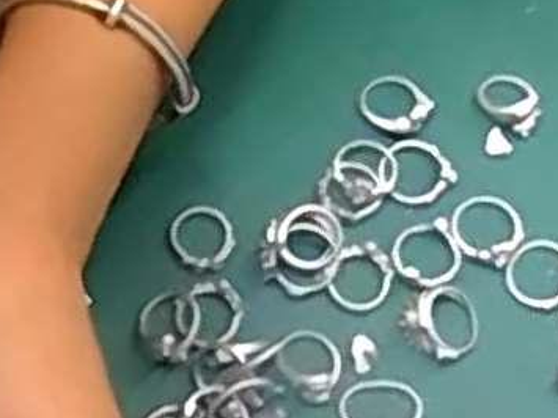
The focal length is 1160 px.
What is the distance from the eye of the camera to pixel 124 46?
0.997 feet

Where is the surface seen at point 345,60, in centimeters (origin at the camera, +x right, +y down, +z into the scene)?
(2.2, -4.9, 38.8)

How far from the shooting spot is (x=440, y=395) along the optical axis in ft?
1.143

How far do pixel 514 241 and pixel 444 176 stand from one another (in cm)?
2.9

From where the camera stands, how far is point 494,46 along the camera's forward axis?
0.396 meters

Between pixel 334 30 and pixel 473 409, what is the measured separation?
0.131m

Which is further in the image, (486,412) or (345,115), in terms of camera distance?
(345,115)

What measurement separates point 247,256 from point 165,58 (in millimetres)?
77

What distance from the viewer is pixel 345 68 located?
387mm

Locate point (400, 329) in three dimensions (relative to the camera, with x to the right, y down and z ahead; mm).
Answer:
(36, 36, 355)

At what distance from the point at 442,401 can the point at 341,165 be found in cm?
7.8

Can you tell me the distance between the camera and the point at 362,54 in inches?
15.33

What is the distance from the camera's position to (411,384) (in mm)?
349

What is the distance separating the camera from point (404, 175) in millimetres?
375

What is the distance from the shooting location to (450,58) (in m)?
0.392

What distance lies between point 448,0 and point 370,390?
139 millimetres

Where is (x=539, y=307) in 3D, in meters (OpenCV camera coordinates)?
(0.078, 0.029, 0.360)

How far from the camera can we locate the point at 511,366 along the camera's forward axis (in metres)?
0.353

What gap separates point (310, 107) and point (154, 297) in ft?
0.265
